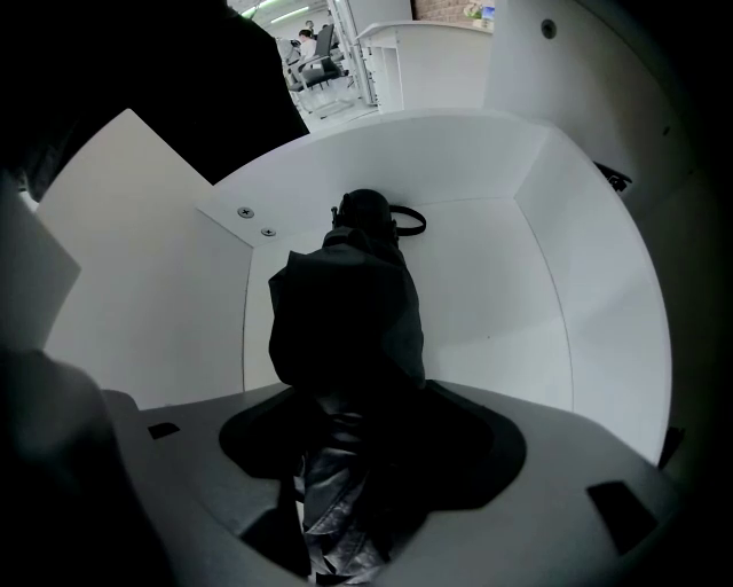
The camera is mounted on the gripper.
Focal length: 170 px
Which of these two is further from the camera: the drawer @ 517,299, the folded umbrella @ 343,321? The drawer
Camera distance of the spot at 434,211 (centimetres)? Around 14.3 cm
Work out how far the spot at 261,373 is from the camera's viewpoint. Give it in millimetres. Around 132 mm
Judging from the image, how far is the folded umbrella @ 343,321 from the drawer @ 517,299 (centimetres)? Around 14.2 cm
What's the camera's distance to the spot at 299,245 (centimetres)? Around 15.4 cm
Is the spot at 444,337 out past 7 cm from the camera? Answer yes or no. Yes
